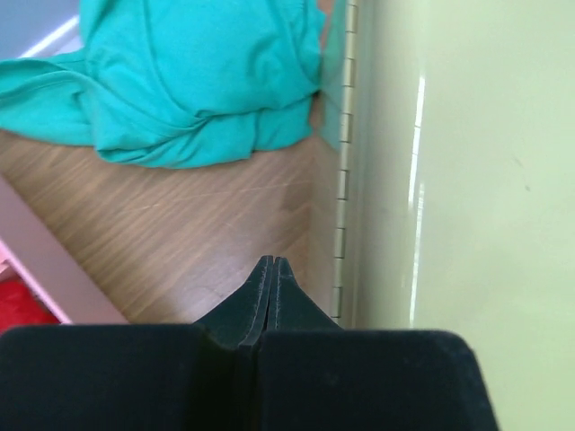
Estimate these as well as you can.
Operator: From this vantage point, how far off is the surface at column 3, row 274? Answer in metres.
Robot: 0.247 metres
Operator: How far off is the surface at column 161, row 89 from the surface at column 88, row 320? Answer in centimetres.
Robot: 18.4 centimetres
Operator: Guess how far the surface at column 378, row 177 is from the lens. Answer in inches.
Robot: 5.1 inches
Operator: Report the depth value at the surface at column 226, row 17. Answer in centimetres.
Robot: 29.1 centimetres
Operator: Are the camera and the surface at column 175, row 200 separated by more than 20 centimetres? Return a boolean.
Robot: true
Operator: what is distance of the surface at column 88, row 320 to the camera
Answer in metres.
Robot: 0.256 metres
